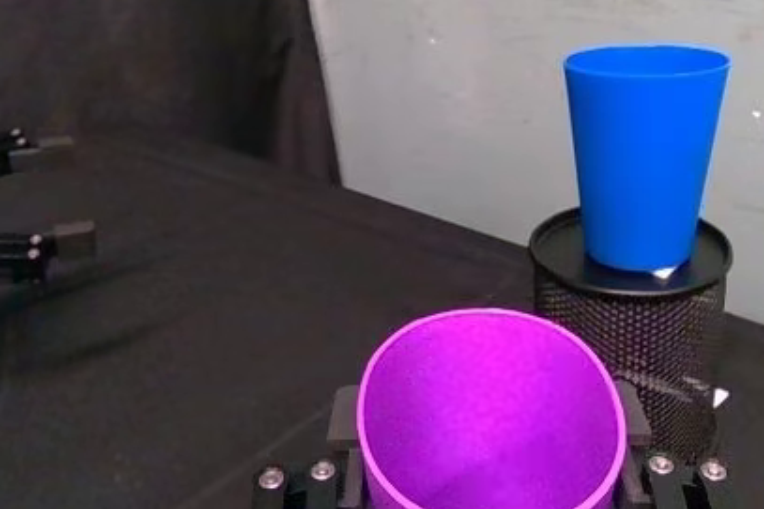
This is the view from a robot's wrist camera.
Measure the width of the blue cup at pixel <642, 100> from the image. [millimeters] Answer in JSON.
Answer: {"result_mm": 50}
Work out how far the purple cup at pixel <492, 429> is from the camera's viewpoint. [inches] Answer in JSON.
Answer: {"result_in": 7}
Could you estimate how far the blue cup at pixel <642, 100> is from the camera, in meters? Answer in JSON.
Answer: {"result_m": 0.27}
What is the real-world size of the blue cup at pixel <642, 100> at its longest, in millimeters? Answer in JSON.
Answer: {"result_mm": 97}
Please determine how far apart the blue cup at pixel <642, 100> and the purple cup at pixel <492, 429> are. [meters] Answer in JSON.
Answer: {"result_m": 0.14}
